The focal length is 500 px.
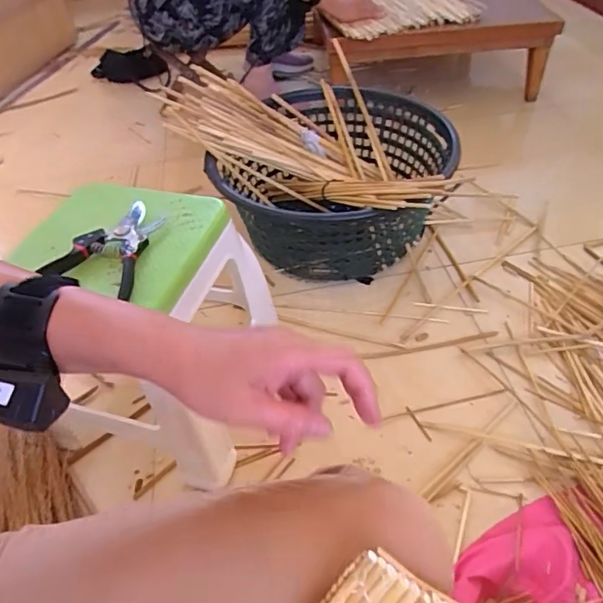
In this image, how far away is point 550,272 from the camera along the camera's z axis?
100.5 cm

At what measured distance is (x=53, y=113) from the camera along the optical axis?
1760mm

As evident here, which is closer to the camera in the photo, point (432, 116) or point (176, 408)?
point (176, 408)

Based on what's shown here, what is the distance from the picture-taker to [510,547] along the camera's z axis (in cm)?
64.7

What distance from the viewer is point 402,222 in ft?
3.072

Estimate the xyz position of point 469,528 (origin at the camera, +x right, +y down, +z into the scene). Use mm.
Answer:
(232, 312, 687)

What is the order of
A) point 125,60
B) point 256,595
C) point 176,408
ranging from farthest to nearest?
point 125,60
point 176,408
point 256,595

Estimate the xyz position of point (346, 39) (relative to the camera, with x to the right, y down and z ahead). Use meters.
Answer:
(0.125, -0.724, 1.355)

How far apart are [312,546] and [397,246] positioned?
30.03 inches

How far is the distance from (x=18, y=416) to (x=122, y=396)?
60.9 centimetres

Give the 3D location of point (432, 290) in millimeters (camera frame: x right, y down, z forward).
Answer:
(266, -24, 999)

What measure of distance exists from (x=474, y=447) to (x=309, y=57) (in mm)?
1616

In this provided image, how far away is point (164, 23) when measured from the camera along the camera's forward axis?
1381 millimetres

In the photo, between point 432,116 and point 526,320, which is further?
point 432,116

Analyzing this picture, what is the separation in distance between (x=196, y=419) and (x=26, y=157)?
130.2 cm

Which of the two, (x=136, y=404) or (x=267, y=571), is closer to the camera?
(x=267, y=571)

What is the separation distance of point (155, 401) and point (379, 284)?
52.7cm

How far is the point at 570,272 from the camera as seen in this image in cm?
99.5

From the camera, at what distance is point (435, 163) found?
1105mm

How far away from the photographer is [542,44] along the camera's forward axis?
136.0 centimetres

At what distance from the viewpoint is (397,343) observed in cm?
91.6

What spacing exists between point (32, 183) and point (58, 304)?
127.4 cm

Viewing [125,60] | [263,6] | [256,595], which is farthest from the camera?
[125,60]
